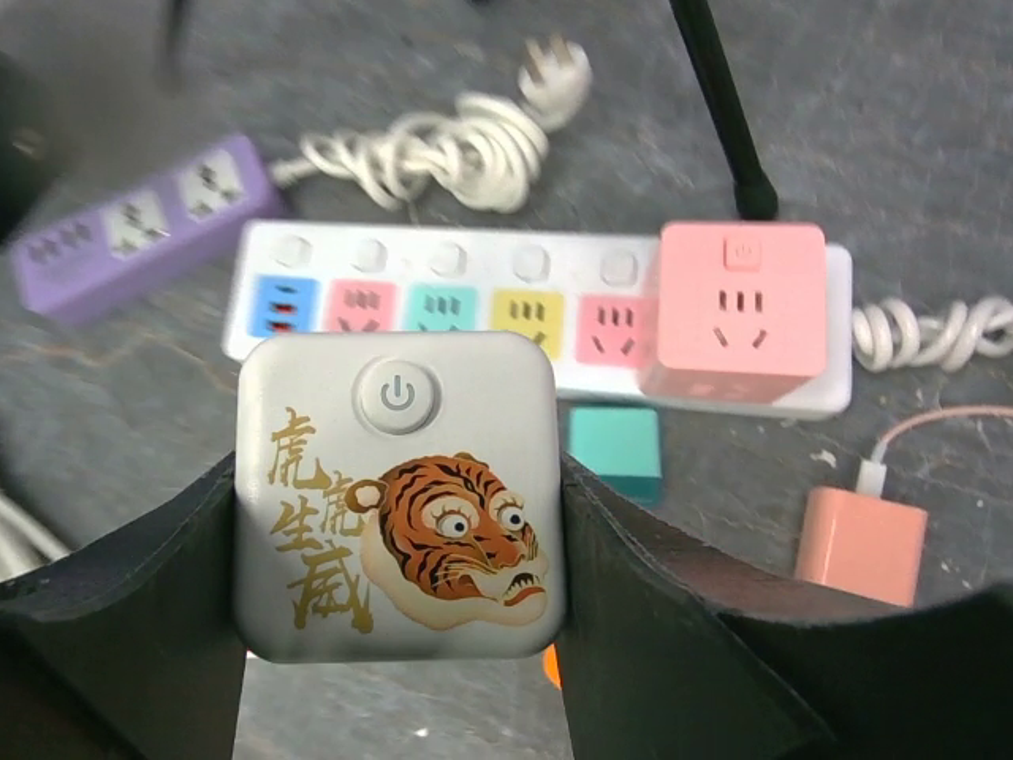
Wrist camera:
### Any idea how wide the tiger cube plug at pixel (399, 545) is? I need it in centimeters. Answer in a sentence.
The real-world width of the tiger cube plug at pixel (399, 545) is close to 5.4 cm.

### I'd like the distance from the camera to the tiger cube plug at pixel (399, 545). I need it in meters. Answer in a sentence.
From where the picture was taken, the tiger cube plug at pixel (399, 545) is about 0.111 m away.

